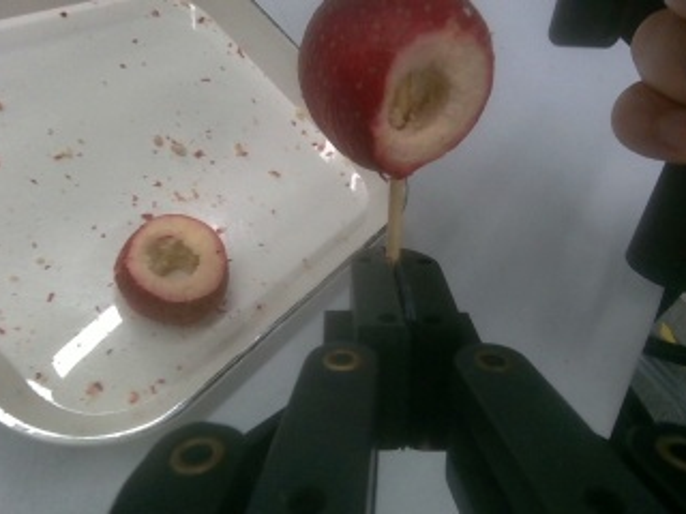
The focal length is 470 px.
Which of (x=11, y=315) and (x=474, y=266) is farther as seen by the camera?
(x=474, y=266)

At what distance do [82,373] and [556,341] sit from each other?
182 mm

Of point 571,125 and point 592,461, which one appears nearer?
point 592,461

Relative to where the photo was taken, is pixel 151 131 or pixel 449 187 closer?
pixel 151 131

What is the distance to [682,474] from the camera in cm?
5.2

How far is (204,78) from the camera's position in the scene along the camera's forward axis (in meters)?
0.183

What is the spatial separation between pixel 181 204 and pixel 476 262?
125 millimetres

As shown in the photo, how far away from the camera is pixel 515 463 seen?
0.170 feet

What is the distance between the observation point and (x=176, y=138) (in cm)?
16.5

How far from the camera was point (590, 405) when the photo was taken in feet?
0.645

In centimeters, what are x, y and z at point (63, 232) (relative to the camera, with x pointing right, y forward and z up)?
(-8.2, 13.6, 0.7)

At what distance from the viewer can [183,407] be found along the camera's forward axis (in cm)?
11.6

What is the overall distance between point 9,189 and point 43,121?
1.07 inches

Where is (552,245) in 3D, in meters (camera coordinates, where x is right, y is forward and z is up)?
(0.104, 0.231, 0.006)

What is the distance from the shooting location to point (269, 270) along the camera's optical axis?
158 millimetres

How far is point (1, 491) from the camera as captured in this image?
0.108 m

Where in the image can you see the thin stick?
(395,219)

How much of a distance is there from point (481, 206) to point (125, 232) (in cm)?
15.6
